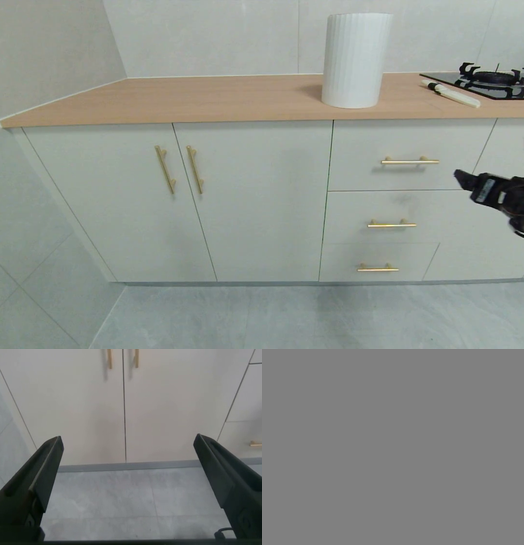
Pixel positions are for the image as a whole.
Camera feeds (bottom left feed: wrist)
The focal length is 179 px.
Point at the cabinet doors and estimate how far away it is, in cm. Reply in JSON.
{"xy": [78, 404], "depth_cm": 61.6}
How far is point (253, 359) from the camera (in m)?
0.518
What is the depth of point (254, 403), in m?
0.617
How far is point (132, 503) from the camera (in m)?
0.811
